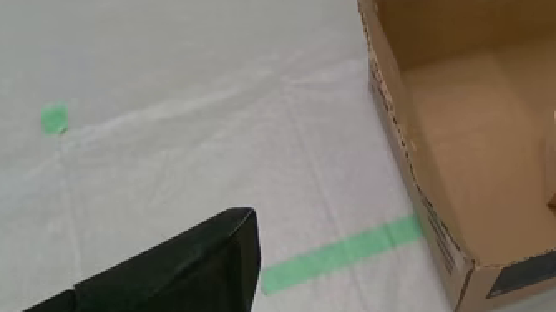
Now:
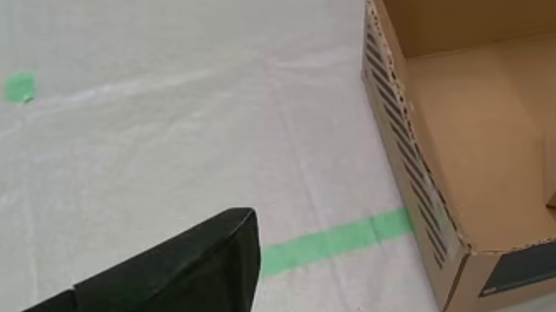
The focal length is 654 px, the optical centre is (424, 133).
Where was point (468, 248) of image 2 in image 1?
[472, 263]
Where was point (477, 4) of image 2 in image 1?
[474, 16]
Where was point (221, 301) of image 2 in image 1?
on the gripper
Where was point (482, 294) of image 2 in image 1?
[489, 296]
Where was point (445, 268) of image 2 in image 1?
[454, 275]
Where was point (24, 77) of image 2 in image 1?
[56, 108]
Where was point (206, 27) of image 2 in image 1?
[221, 48]
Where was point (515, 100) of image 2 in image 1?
[515, 103]
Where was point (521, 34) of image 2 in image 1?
[520, 37]
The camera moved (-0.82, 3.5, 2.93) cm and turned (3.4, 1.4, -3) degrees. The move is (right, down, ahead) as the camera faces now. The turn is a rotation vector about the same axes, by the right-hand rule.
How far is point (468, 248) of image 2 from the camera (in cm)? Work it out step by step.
Same point in image 1: (472, 263)
Lens distortion: small
Corrected for the turn = (472, 263) rotated by (-3.4, -1.4, 3) degrees = (449, 306)
Shift in y = 306 - 248 = 58 px
Pixels from centre = 306 - 133 = 173 px
Depth = (focal length × move down - pixels from centre × move ahead) / shift = (654 × 3.5 - 173 × 2.93) / 58 = (2289 - 506.89) / 58 = 1782.11 / 58 = 30.7 cm
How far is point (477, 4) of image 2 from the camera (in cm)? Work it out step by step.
Same point in image 1: (474, 16)
Lens distortion: small
Corrected for the turn = (474, 16) rotated by (-3.4, -1.4, 3) degrees = (463, 58)
Shift in y = 58 - 4 = 54 px
Pixels from centre = 58 - 133 = -75 px
Depth = (focal length × move down - pixels from centre × move ahead) / shift = (654 × 3.5 - (-75) × 2.93) / 54 = (2289 - (-219.75)) / 54 = 2508.75 / 54 = 46.5 cm
